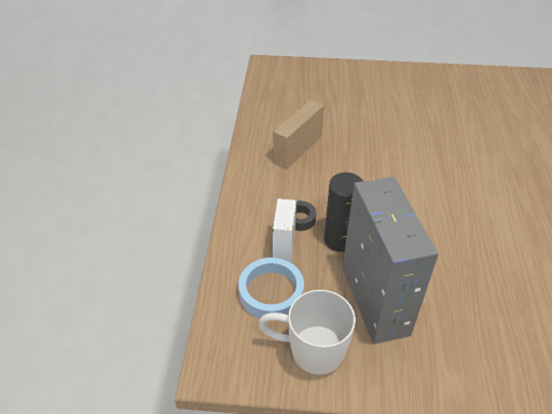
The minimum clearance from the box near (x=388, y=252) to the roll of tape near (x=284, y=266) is 7.1 cm.
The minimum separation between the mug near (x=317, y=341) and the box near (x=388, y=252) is 3.6 cm.
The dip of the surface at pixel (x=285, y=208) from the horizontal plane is 0 degrees.
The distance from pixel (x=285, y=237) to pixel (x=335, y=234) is 8.5 cm.
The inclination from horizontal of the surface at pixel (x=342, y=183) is 0 degrees.
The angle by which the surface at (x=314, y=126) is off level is 90 degrees.
